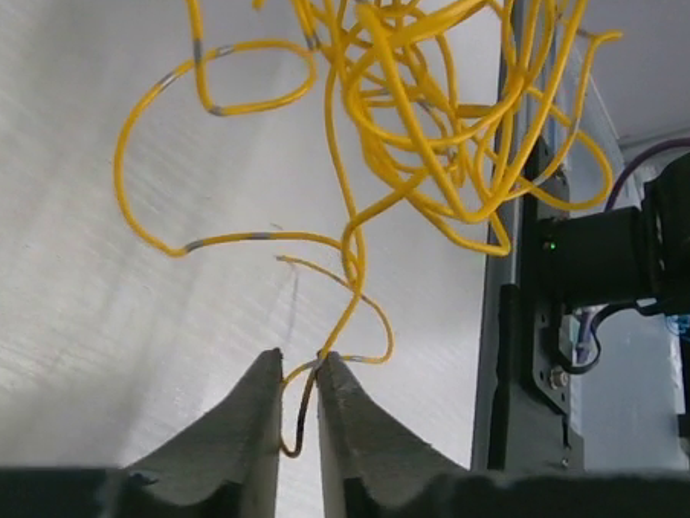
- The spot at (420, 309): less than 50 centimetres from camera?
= yes
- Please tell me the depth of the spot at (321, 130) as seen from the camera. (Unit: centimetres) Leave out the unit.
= 24.4
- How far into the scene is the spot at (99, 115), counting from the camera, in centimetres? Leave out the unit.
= 15.8
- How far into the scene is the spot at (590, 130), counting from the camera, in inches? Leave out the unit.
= 25.7
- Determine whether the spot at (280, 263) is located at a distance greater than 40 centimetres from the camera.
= no
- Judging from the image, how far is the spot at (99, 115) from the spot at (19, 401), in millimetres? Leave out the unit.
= 77
